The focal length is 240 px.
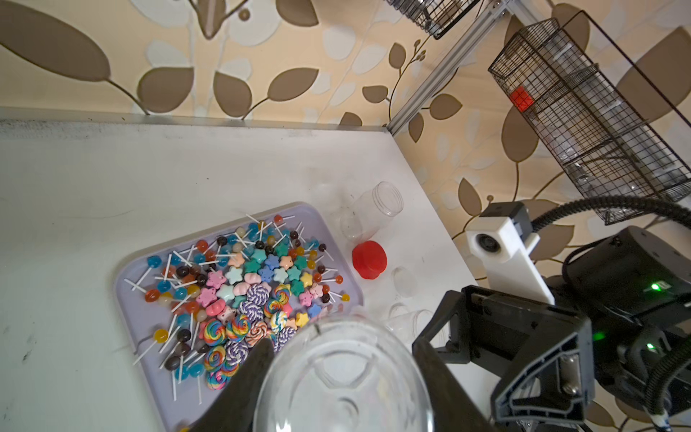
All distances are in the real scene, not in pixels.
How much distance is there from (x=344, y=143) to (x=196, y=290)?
0.481 m

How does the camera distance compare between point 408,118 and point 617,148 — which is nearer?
point 617,148

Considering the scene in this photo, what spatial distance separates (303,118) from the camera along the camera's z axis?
616 mm

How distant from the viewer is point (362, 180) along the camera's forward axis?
2.045 feet

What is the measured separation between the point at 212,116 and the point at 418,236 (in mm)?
541

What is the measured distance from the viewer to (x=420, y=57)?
63.9cm

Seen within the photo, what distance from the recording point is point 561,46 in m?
0.458

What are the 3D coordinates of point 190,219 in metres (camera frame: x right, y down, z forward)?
(-0.231, 0.005, 0.361)

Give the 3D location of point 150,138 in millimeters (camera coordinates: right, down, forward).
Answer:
(-310, -115, 384)

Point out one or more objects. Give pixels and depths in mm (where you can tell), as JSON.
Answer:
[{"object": "red lid", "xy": [369, 260], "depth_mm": 475}, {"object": "candies", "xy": [242, 291], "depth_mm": 340}, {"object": "clear plastic jar", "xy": [344, 377]}, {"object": "lilac tray", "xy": [141, 318], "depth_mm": 283}]

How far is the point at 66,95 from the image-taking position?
340mm

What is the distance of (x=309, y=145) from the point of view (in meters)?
0.576

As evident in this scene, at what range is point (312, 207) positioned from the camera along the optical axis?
1.588ft

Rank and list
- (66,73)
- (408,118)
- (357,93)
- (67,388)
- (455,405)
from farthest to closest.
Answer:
(408,118) > (357,93) > (66,73) > (67,388) > (455,405)

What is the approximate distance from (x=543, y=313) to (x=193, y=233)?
41.8 cm

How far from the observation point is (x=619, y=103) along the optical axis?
41.9cm

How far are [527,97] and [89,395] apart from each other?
2.588ft

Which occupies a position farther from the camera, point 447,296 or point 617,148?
point 617,148
